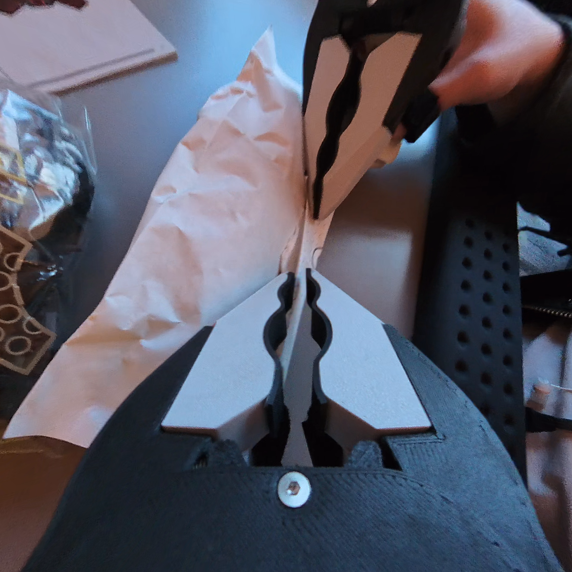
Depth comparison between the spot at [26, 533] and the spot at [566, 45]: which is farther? The spot at [566, 45]
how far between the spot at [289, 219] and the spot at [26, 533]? 176 millimetres
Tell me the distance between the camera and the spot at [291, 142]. 170 millimetres
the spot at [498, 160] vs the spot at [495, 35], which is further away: The spot at [498, 160]
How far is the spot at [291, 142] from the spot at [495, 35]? 138 millimetres
